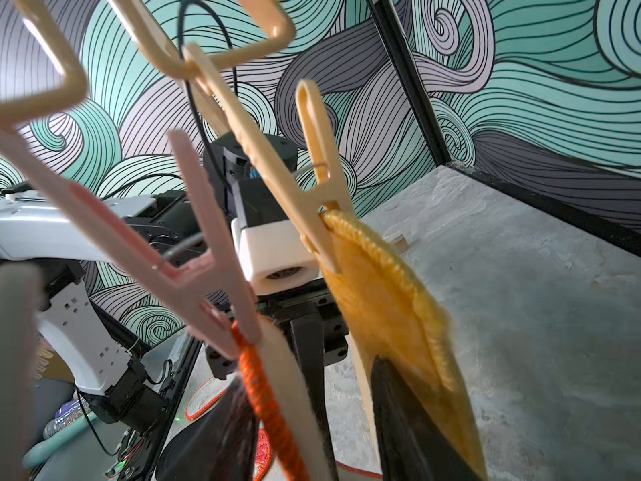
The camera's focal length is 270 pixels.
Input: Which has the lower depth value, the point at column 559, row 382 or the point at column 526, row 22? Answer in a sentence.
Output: The point at column 559, row 382 sits closer.
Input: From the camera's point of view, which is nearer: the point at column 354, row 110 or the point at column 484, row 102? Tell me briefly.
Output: Closer: the point at column 484, row 102
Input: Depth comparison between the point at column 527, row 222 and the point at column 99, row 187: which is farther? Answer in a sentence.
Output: The point at column 99, row 187 lies farther out.
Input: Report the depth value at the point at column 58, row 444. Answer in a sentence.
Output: I'd estimate 698 mm.
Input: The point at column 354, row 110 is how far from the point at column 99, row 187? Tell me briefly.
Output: Close to 656 mm.
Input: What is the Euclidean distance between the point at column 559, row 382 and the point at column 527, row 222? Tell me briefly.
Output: Around 213 mm.
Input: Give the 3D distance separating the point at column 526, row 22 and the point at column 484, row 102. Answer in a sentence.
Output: It's about 136 mm.
